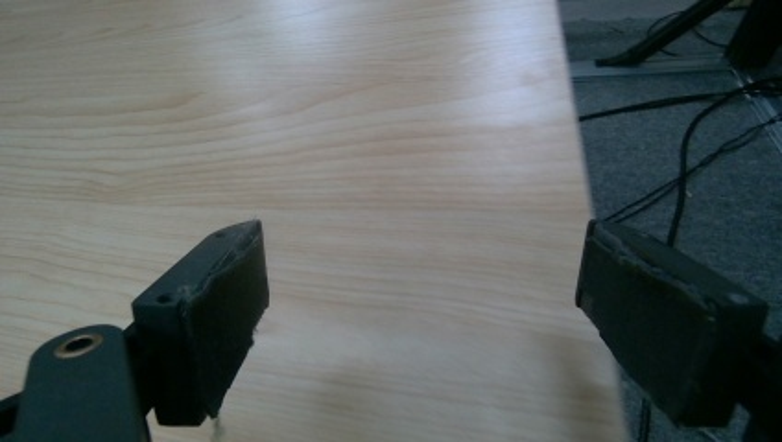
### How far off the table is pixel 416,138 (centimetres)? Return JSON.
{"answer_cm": 0.0}

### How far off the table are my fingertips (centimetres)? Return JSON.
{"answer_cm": 2.3}

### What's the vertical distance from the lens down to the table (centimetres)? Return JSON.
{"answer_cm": 11.5}

